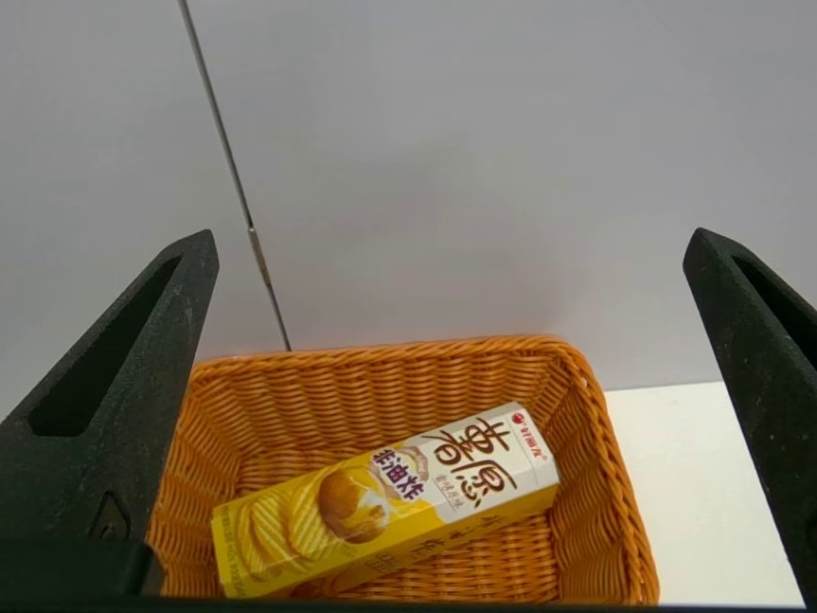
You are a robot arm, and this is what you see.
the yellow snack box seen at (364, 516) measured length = 8.4 inches
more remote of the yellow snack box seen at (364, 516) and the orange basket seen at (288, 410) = the orange basket
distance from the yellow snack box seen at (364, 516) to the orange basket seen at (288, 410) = 4.7 inches
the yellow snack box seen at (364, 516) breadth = 3.0 inches
